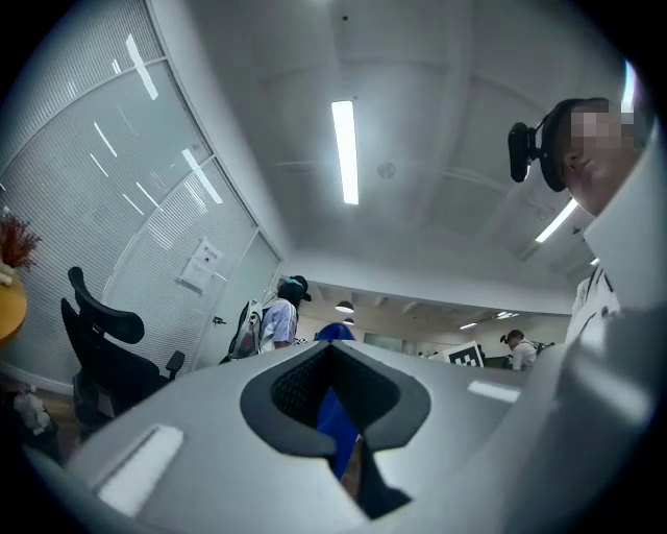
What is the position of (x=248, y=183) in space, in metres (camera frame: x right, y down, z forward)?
(-1.016, -1.033, 1.757)

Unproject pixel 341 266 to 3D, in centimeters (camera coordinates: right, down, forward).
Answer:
(23.9, 4.8, 287.5)

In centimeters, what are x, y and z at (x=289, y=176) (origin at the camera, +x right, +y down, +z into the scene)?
(-63.0, -141.0, 232.0)

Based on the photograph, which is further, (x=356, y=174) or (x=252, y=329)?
(x=356, y=174)

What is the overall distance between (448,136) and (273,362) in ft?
9.240

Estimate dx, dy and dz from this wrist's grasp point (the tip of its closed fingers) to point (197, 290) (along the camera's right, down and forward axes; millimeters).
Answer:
(-1340, 219, 1214)

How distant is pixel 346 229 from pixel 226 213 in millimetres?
2238

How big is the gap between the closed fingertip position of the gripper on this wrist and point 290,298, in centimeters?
121.8

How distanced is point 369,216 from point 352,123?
6.170ft

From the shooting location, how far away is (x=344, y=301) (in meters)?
4.176

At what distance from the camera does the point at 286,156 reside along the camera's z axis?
201.7cm

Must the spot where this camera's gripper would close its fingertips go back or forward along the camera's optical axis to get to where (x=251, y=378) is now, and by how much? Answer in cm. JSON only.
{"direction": "back", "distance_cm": 5.2}

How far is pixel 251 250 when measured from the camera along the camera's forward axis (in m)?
2.102

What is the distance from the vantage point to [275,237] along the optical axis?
258.8cm

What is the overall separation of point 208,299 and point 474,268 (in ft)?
14.016

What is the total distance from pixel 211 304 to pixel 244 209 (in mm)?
1221

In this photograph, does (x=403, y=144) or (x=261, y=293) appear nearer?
(x=403, y=144)

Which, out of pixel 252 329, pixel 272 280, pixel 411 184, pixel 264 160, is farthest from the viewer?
pixel 272 280

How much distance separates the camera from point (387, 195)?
8.104 ft

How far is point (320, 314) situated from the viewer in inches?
181.86

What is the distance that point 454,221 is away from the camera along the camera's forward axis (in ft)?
8.173

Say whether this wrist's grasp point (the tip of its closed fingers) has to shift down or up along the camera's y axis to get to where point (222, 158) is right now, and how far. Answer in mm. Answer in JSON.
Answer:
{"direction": "up", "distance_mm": 1169}

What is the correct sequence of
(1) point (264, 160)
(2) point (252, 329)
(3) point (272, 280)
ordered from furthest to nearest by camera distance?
1. (3) point (272, 280)
2. (1) point (264, 160)
3. (2) point (252, 329)

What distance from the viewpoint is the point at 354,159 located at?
4.789 ft

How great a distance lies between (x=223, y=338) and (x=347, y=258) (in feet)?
7.749

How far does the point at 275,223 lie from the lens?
2.515m
